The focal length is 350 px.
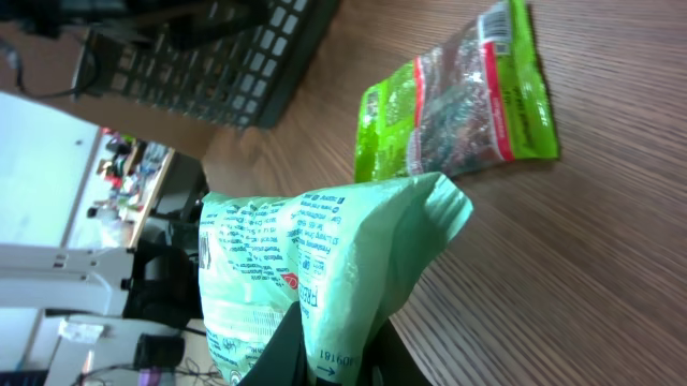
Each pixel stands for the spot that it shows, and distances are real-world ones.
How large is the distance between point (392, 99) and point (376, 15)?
0.518 feet

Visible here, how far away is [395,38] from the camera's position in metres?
0.40

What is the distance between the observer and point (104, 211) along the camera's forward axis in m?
2.16

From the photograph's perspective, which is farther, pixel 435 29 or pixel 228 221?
pixel 435 29

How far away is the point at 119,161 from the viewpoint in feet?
6.99

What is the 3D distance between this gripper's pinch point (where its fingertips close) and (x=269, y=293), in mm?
21

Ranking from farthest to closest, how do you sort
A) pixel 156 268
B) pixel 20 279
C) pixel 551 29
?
pixel 156 268, pixel 20 279, pixel 551 29

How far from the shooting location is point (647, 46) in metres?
0.20

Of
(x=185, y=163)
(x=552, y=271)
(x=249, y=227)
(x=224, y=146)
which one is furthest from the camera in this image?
(x=185, y=163)

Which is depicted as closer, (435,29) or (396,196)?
(396,196)

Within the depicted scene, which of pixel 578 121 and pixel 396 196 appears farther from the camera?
pixel 578 121

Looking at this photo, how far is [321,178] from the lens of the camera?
444 millimetres

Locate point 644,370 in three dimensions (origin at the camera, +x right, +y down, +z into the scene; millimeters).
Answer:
(151, 88, 171)

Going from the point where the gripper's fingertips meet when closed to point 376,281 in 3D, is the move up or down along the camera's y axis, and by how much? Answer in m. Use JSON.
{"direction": "up", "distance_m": 0.017}

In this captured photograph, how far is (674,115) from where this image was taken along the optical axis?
0.19 metres

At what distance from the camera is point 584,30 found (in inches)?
9.28

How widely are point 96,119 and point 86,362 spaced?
3.03 m

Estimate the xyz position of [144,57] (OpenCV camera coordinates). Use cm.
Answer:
(-26.1, -18.0, 46.1)

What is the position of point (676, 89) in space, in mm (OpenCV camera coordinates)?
(185, -56, 190)

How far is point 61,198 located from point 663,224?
2988 millimetres

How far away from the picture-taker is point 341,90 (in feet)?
1.51

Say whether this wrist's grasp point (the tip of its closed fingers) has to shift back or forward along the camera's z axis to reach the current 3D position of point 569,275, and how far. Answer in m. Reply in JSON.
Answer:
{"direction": "forward", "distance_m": 0.111}

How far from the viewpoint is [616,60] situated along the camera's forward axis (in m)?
0.22

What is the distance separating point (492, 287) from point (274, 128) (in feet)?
1.51

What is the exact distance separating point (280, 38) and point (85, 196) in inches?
96.12

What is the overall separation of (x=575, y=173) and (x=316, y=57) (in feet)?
1.41

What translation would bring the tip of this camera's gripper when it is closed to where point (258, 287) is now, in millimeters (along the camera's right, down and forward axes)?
(-24, -7, 7)
